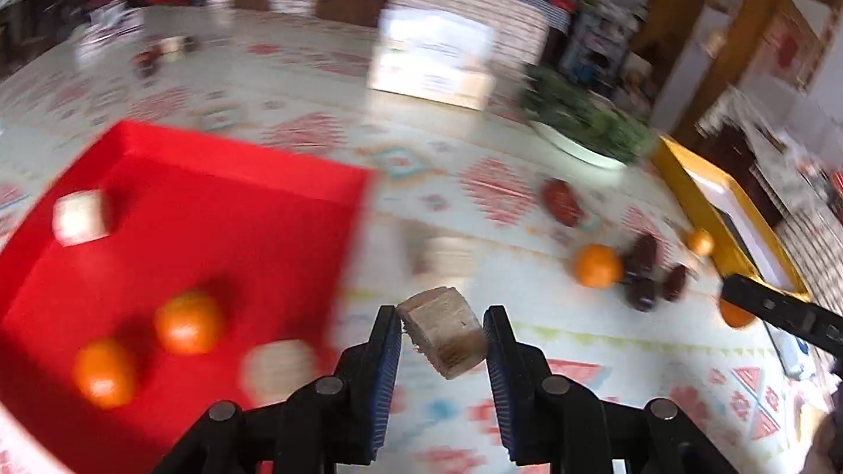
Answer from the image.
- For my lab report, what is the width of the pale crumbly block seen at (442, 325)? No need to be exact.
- Close to 2 cm.
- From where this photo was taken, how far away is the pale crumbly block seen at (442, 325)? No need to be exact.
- The pale crumbly block seen at (442, 325) sits about 10 cm away.
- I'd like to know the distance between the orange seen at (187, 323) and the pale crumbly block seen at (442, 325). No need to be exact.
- Somewhere around 12 cm.
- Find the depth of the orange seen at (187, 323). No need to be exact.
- That's 13 cm.
